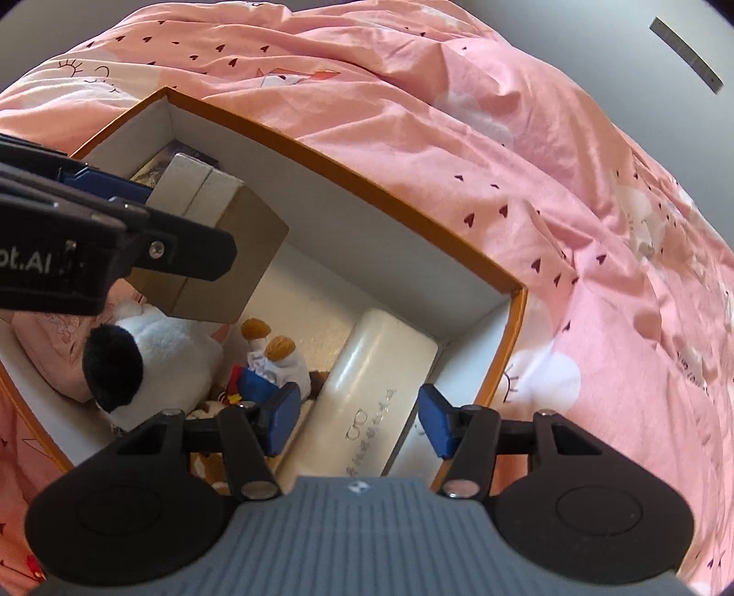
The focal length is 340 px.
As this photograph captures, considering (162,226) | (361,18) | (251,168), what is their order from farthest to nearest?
1. (361,18)
2. (251,168)
3. (162,226)

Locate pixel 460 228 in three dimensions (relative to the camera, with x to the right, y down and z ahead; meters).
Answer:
(0.089, -0.072, 0.293)

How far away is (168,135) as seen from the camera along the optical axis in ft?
0.756

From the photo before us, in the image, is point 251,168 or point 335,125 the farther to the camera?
point 335,125

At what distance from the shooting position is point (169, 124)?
222 millimetres

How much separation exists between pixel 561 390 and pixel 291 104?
1.233 ft

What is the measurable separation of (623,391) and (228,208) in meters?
0.285

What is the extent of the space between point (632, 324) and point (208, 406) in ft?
1.319

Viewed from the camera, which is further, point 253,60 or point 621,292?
point 253,60

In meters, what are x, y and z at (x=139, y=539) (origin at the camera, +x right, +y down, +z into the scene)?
(-0.036, 0.037, 0.038)

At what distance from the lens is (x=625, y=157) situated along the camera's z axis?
43.6 cm

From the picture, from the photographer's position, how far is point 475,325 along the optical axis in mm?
226

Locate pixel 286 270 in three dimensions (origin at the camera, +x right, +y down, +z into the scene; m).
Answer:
(-0.061, -0.032, 0.276)

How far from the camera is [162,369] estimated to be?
0.518ft

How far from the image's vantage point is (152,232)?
83mm

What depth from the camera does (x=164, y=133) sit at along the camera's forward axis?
8.85 inches

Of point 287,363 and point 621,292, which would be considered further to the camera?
point 621,292

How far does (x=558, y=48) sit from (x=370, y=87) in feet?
5.054

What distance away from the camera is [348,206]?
0.677 ft

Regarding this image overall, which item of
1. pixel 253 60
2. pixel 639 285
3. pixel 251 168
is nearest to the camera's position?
pixel 251 168

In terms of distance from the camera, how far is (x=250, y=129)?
0.192 metres

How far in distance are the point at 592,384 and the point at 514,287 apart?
12.0 cm

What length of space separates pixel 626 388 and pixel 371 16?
78.7 centimetres
